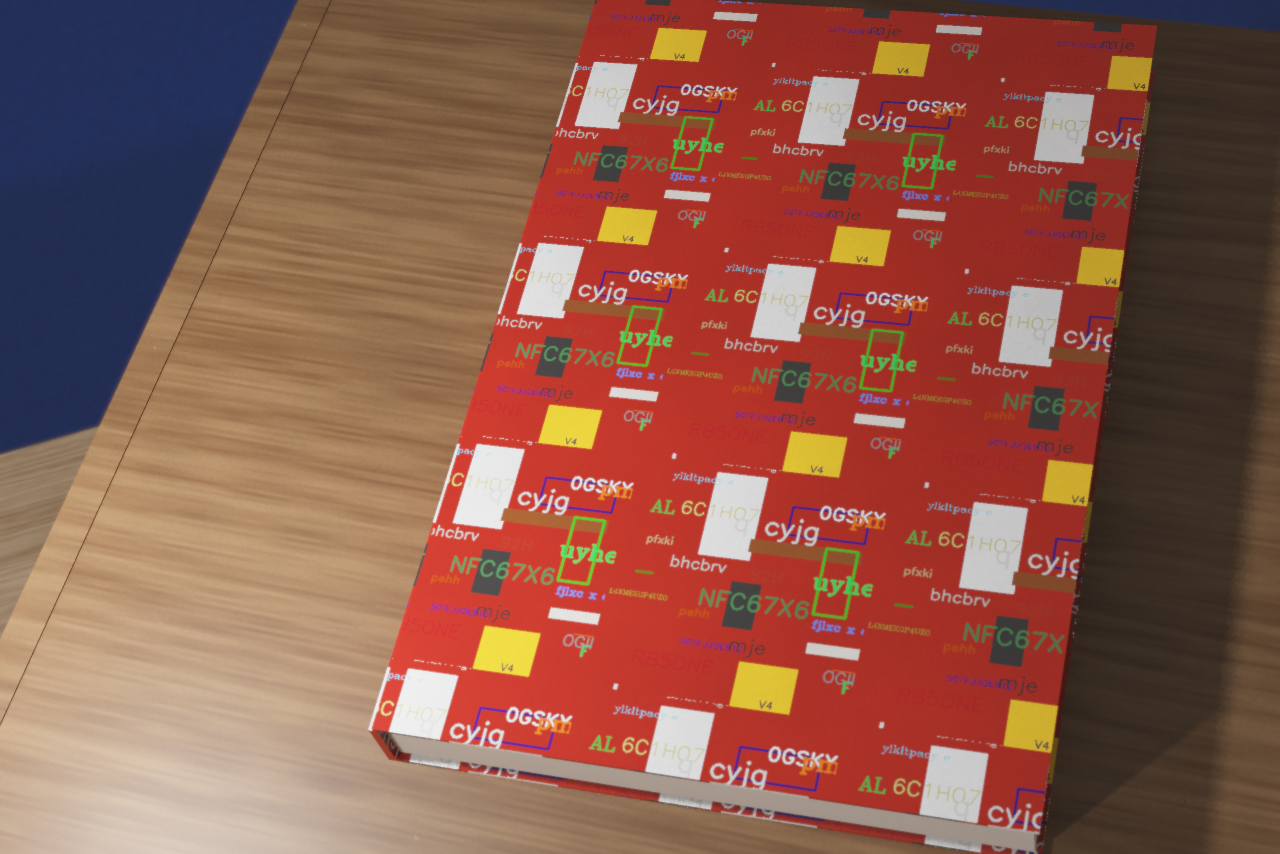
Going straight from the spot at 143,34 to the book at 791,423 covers 2122 mm.
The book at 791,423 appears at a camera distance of 510 mm.
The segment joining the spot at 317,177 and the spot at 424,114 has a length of 35 mm.
